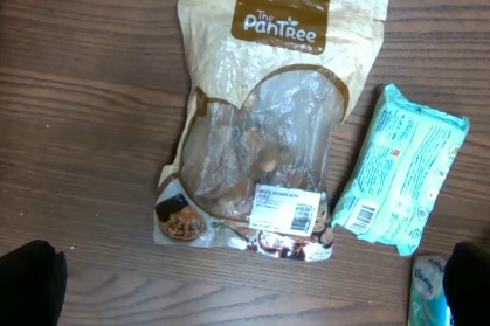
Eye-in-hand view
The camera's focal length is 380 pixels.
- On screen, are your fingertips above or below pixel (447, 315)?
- In the 2D image, the fingertips are above pixel (447, 315).
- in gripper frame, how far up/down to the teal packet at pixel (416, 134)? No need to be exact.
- The gripper should go 6 centimeters down.
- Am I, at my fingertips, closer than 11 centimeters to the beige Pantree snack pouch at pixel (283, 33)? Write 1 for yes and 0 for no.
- 0
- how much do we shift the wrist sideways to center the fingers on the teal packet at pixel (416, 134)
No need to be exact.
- Roughly 13 centimeters right.
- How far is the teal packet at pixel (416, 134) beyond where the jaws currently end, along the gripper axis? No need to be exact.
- The teal packet at pixel (416, 134): 19 centimeters.
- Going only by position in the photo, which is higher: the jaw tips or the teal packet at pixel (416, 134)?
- The teal packet at pixel (416, 134) is higher in the photo.
